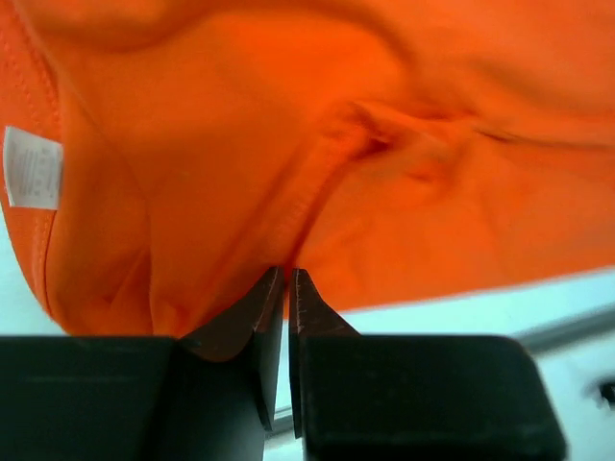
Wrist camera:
From the lens, the surface at 342,183 is about 0.177 m away.
The distance of the surface at 563,50 from the surface at 504,77 is about 0.036 m.
The picture puts the surface at 149,317 at a depth of 0.180 m.
The camera sees the surface at 504,77 at a depth of 0.175 m.
The real-world distance between the surface at 149,317 and the surface at 342,254 is approximately 0.102 m.
The surface at 401,283 lies at roughly 0.214 m from the camera.
A straight line from the surface at 551,105 to the surface at 342,183 would be 0.118 m long.
